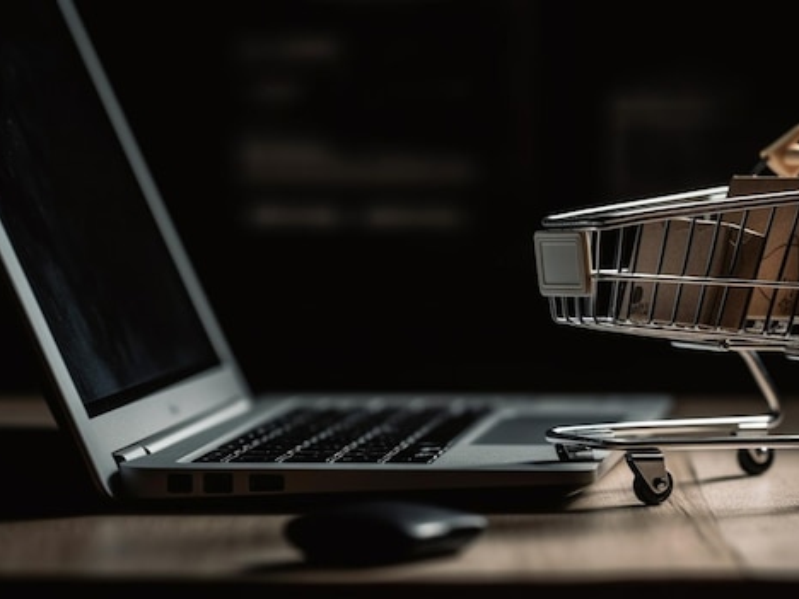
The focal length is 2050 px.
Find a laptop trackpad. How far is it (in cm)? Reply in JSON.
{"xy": [535, 427], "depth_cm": 109.0}
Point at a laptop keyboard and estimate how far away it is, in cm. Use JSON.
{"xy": [349, 437], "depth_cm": 102.3}
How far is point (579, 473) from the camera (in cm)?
90.1
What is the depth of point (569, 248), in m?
0.91
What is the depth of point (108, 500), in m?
0.91
